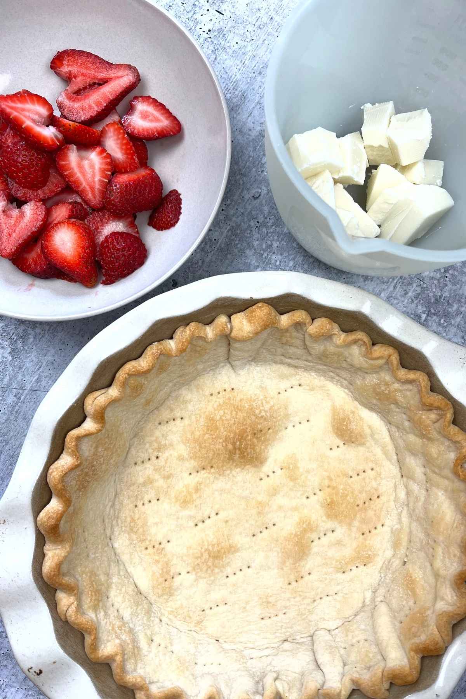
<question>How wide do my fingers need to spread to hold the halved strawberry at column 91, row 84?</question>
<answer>about 4 centimetres</answer>
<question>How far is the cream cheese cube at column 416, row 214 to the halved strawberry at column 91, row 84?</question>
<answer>about 18 centimetres</answer>
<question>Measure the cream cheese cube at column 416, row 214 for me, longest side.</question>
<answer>about 4 centimetres</answer>
